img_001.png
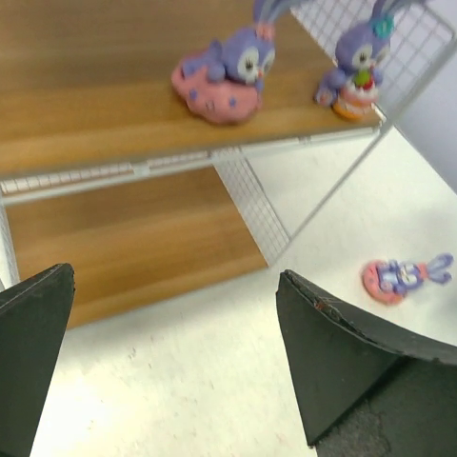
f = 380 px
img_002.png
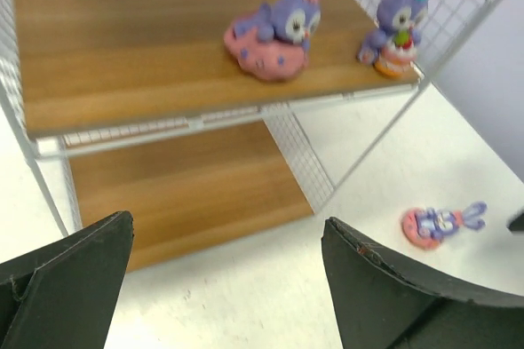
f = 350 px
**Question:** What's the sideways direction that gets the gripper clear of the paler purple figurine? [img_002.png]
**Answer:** Left

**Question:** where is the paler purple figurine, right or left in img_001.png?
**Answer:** Right

